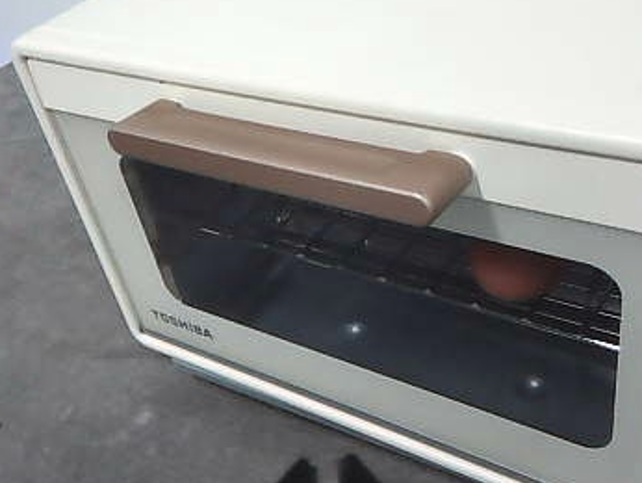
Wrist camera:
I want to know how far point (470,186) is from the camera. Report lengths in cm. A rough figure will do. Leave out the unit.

27

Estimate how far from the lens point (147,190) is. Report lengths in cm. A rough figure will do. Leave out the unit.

40

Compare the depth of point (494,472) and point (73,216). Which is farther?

point (73,216)

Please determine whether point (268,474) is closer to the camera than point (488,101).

No

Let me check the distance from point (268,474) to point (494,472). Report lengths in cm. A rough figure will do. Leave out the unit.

12

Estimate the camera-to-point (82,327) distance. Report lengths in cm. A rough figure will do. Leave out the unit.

52

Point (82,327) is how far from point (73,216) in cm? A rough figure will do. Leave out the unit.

14

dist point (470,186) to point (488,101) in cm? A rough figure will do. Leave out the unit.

3

